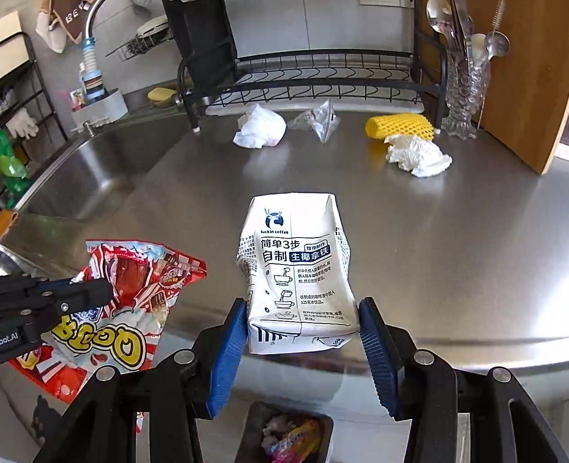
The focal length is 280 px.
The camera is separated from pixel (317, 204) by 148 millimetres.
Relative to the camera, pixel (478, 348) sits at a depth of 149 millimetres.
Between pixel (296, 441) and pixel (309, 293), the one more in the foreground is pixel (309, 293).
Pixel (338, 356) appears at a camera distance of 171 millimetres.
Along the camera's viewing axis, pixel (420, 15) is 360 millimetres out.
